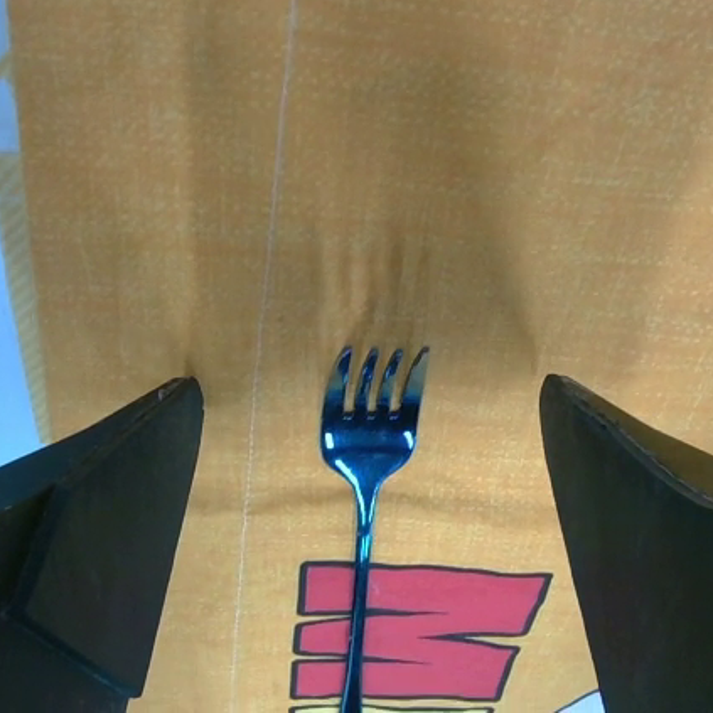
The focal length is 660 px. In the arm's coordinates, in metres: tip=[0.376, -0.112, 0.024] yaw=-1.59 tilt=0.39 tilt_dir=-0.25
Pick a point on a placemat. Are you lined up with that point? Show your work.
Placemat: pixel (525, 157)
Spot straight below the gripper: (366, 379)
Offset right in the picture ≈ 0.031 m
Offset up in the picture ≈ 0.052 m
Picture right, in the arm's axes = (cos(yaw), sin(yaw)) = (cos(-1.59), sin(-1.59)) = (-0.019, -1.000)
Picture up, in the arm's axes = (-sin(yaw), cos(yaw)) = (1.000, -0.019)
Move = offset right * picture right + offset up * picture up = 0.031 * (-0.019, -1.000) + 0.052 * (1.000, -0.019) = (0.051, -0.032) m
Target = tip + move = (0.376, -0.112) + (0.051, -0.032) = (0.427, -0.144) m
Length of the move = sqrt(0.051^2 + (-0.032)^2) = 0.060 m
Lined up (within 0.02 m)? 0.060 >= 0.02, so no
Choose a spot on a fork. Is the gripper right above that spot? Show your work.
Fork: pixel (371, 412)
Spot straight below the gripper: (366, 379)
Offset right in the picture ≈ 0.001 m
Offset up in the picture ≈ -0.010 m
Picture right, in the arm's axes = (cos(yaw), sin(yaw)) = (cos(-1.59), sin(-1.59)) = (-0.019, -1.000)
Picture up, in the arm's axes = (-sin(yaw), cos(yaw)) = (1.000, -0.019)
Move = offset right * picture right + offset up * picture up = 0.001 * (-0.019, -1.000) + (-0.010) * (1.000, -0.019) = (-0.010, -0.001) m
Target = tip + move = (0.376, -0.112) + (-0.010, -0.001) = (0.366, -0.113) m
Length of the move = sqrt((-0.010)^2 + (-0.001)^2) = 0.010 m
Lined up (within 0.02 m)? 0.010 < 0.02, so yes
